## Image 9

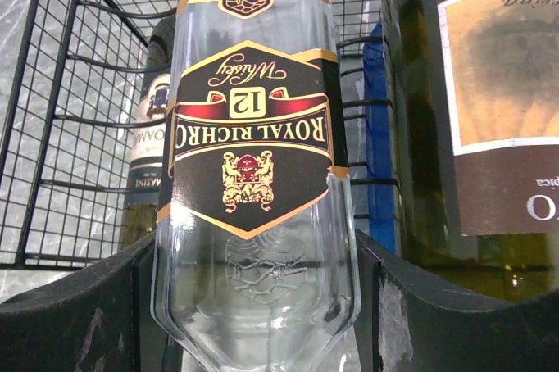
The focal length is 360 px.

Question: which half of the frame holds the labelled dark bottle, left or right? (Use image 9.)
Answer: left

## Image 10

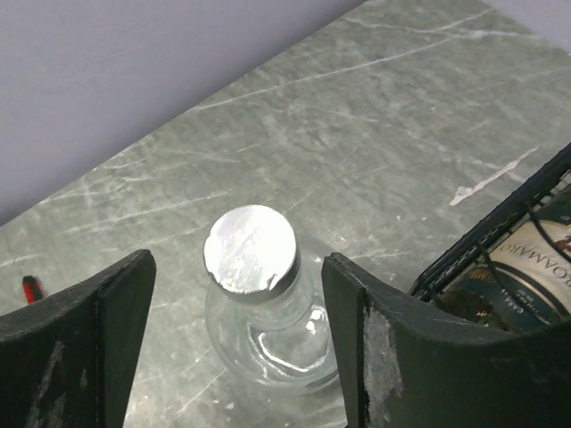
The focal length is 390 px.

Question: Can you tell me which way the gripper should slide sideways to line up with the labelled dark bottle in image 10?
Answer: right

